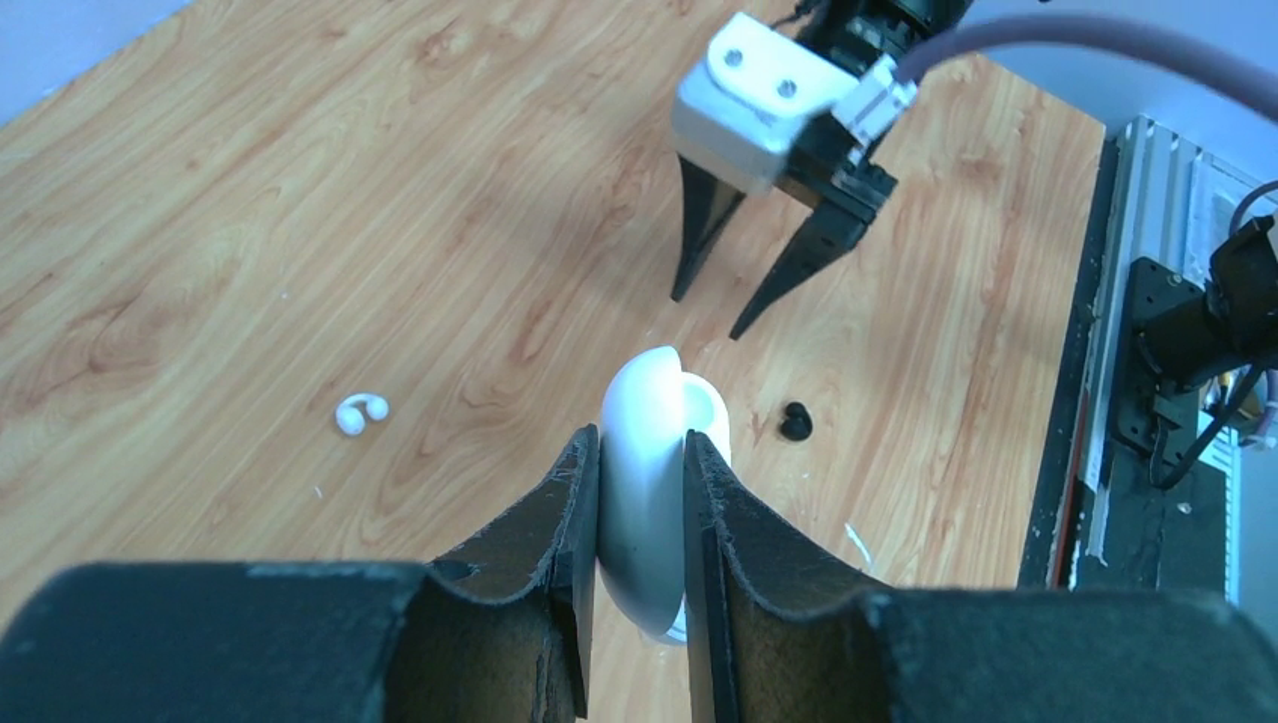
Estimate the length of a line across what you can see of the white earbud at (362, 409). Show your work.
Real span ≈ 2.7 cm
Endpoints: (338, 424), (382, 398)
Span in the image = √((382 − 338)² + (424 − 398)²) = 51 px
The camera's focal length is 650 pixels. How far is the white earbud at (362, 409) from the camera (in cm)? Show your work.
Distance = focal length × real span ÷ span in the image = 650 × 2.7 ÷ 51 = 34.4 cm
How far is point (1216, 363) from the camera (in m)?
0.493
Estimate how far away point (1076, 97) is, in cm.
70.3
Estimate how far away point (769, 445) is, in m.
0.433
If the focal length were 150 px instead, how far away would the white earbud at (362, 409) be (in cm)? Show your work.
Distance = focal length × real span ÷ span in the image = 150 × 2.7 ÷ 51 = 7.9 cm
